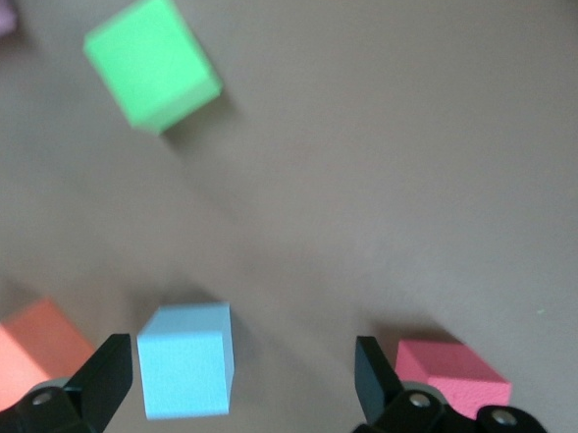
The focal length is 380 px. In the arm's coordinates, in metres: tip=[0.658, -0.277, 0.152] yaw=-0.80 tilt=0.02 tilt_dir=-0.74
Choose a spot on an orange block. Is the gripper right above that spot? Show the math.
Orange block: pixel (35, 346)
Where the gripper would land: (251, 270)
Gap right in the image ≈ -0.161 m
Gap up in the image ≈ -0.043 m
Image right, in the arm's axes = (cos(yaw), sin(yaw)) = (cos(-0.80), sin(-0.80)) = (0.697, -0.717)
Image up, in the arm's axes = (-sin(yaw), cos(yaw)) = (0.717, 0.697)
Move = gap right × image right + gap up × image up = -0.161 × (0.697, -0.717) + (-0.043) × (0.717, 0.697) = (-0.143, 0.085) m
Goal = tip + move = (0.658, -0.277) + (-0.143, 0.085) = (0.515, -0.192) m
Distance to move = √((-0.143)² + 0.085²) = 0.166 m
Lined up (within 0.02 m)? 0.166 ≥ 0.02, so no
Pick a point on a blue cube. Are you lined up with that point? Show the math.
Blue cube: pixel (183, 344)
Where the gripper would land: (251, 270)
Gap right in the image ≈ -0.047 m
Gap up in the image ≈ -0.037 m
Image right, in the arm's axes = (cos(yaw), sin(yaw)) = (cos(-0.80), sin(-0.80)) = (0.697, -0.717)
Image up, in the arm's axes = (-sin(yaw), cos(yaw)) = (0.717, 0.697)
Move = gap right × image right + gap up × image up = -0.047 × (0.697, -0.717) + (-0.037) × (0.717, 0.697) = (-0.059, 0.008) m
Goal = tip + move = (0.658, -0.277) + (-0.059, 0.008) = (0.599, -0.269) m
Distance to move = √((-0.059)² + 0.008²) = 0.060 m
Lined up (within 0.02 m)? 0.060 ≥ 0.02, so no
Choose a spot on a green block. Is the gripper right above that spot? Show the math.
Green block: pixel (144, 52)
Where the gripper would land: (251, 270)
Gap right in the image ≈ -0.065 m
Gap up in the image ≈ 0.160 m
Image right, in the arm's axes = (cos(yaw), sin(yaw)) = (cos(-0.80), sin(-0.80)) = (0.697, -0.717)
Image up, in the arm's axes = (-sin(yaw), cos(yaw)) = (0.717, 0.697)
Move = gap right × image right + gap up × image up = -0.065 × (0.697, -0.717) + 0.160 × (0.717, 0.697) = (0.069, 0.158) m
Goal = tip + move = (0.658, -0.277) + (0.069, 0.158) = (0.727, -0.119) m
Distance to move = √(0.069² + 0.158²) = 0.172 m
Lined up (within 0.02 m)? 0.172 ≥ 0.02, so no
